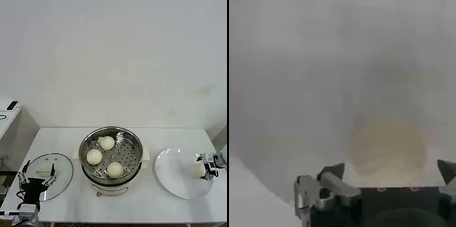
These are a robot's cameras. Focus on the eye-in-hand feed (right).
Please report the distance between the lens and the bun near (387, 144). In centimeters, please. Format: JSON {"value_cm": 24.4}
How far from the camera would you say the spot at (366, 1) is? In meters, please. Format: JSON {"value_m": 0.237}
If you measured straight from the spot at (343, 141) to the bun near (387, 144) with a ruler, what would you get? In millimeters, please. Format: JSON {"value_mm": 48}
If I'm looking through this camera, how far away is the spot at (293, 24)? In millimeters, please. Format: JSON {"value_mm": 228}
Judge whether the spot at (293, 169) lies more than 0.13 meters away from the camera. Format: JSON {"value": true}
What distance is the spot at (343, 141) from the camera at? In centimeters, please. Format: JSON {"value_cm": 23.9}
